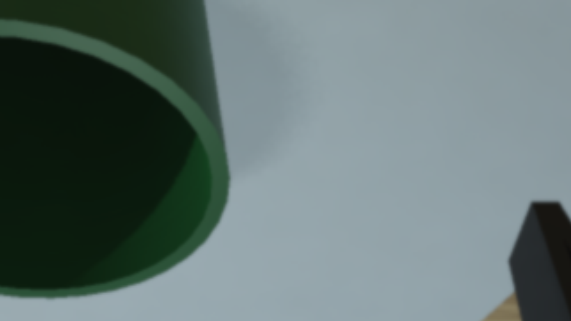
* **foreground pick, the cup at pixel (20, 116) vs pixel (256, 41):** The cup at pixel (20, 116)
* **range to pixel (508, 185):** 33 cm
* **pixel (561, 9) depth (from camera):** 27 cm
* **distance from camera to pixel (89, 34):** 13 cm
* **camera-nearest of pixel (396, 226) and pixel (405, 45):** Pixel (405, 45)
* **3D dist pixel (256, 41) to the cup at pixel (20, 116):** 9 cm
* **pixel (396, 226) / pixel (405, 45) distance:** 9 cm
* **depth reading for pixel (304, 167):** 32 cm
